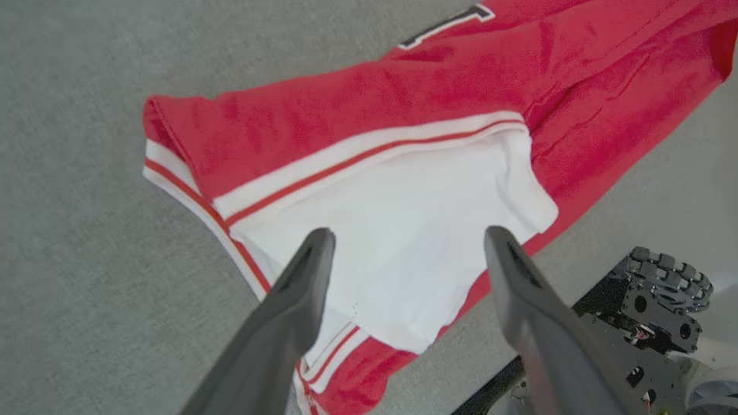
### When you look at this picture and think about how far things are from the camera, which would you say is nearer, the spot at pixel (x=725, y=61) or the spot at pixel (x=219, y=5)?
The spot at pixel (x=219, y=5).

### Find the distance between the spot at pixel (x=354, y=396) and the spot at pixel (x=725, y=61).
Around 382 millimeters.

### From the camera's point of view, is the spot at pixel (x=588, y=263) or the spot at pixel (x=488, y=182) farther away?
The spot at pixel (x=588, y=263).

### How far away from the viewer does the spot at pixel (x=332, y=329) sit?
Around 185 millimeters.

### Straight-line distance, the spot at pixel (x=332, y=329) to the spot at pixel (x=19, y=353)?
Around 132 millimeters.

